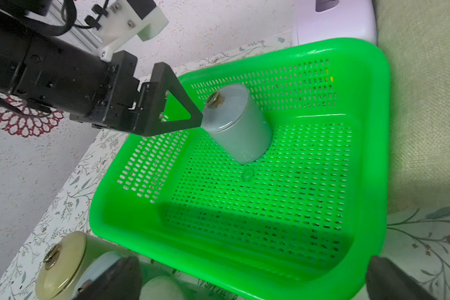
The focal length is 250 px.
Input: Does the canister at pixel (235, 123) stretch wider than 60 millimeters? (yes/no)
Output: yes
Input: how long is the canister at pixel (235, 123)
I need it in mm. Reply in plain English.
Output: The physical length of the canister at pixel (235, 123) comes to roughly 109 millimeters.
Input: Tell me how far into the scene the green basket at pixel (274, 227) sits, measured from the camera. I need it in mm. Reply in plain English.
Output: The distance between the lens and the green basket at pixel (274, 227) is 306 millimeters.
